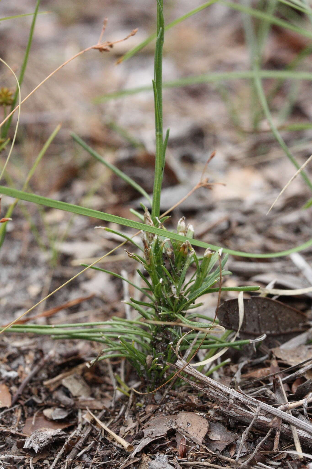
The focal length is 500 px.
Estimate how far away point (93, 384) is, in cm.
28.6
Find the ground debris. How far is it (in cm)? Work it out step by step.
Pixel: (43, 438)
Opposite edges: (24, 444), (64, 432)
Size in the image = sqrt((64 - 24)**2 + (444 - 432)**2) = 42 px
Real size ~ 2.0 cm
Distance = focal length * real size / size in the image = 500 * 2.0 / 42 = 23.8 cm
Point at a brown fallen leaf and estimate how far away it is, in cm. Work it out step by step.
Pixel: (54, 309)
Opposite edges: (2, 326), (93, 295)
Size in the image = sqrt((93 - 2)**2 + (326 - 295)**2) = 96 px
Real size ~ 5.9 cm
Distance = focal length * real size / size in the image = 500 * 5.9 / 96 = 30.7 cm
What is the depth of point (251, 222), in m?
0.410
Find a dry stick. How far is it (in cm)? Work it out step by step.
Pixel: (292, 426)
Opposite edges: (278, 374), (301, 459)
Size in the image = sqrt((301 - 278)**2 + (459 - 374)**2) = 88 px
Real size ~ 3.8 cm
Distance = focal length * real size / size in the image = 500 * 3.8 / 88 = 21.6 cm
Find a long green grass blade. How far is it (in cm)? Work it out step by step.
Pixel: (112, 167)
Opposite edges: (70, 134), (151, 200)
Size in the image = sqrt((151 - 70)**2 + (200 - 134)**2) = 104 px
Real size ~ 5.4 cm
Distance = focal length * real size / size in the image = 500 * 5.4 / 104 = 26.0 cm
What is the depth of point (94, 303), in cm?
35.3
